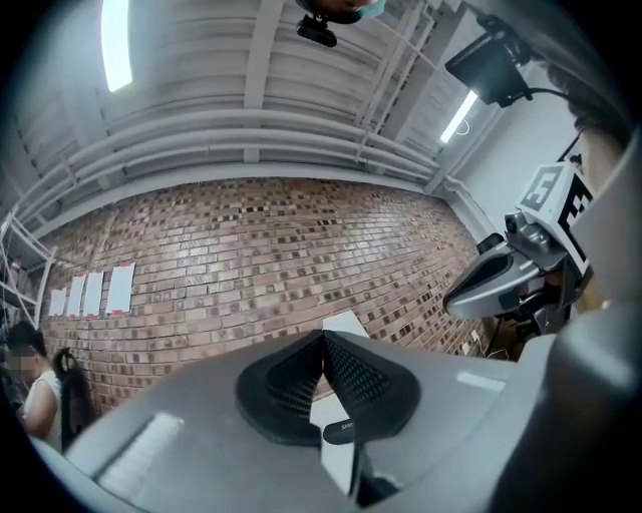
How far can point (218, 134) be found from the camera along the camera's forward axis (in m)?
0.863

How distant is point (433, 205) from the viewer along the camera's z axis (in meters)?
2.033

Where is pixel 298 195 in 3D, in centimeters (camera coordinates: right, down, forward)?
(-17.6, -48.9, 119.8)

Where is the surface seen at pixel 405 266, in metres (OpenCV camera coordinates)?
(0.687, 0.091, 1.111)

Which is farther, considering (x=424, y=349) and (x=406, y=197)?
(x=406, y=197)

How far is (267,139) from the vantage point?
1091mm

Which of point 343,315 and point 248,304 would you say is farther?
point 248,304

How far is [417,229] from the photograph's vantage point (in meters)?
1.455

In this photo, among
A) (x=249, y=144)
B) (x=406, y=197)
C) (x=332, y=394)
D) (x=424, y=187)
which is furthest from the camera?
(x=424, y=187)

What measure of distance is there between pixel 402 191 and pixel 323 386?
2.290 metres

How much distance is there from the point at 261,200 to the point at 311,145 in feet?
2.534

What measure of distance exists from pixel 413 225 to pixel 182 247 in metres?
1.999

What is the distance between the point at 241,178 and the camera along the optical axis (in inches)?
45.17

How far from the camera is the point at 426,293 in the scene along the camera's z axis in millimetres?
1028

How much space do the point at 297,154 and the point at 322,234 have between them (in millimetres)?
1195

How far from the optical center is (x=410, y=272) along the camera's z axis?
1.094 meters

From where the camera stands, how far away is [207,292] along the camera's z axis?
0.649m
